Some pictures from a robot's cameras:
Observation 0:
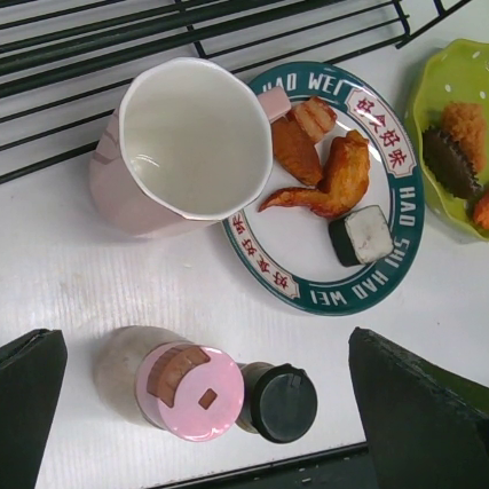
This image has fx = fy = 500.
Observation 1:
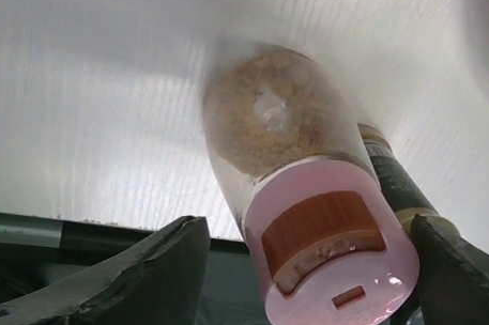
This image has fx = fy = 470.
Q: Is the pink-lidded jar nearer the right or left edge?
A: right
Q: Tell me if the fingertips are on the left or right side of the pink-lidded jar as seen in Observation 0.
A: right
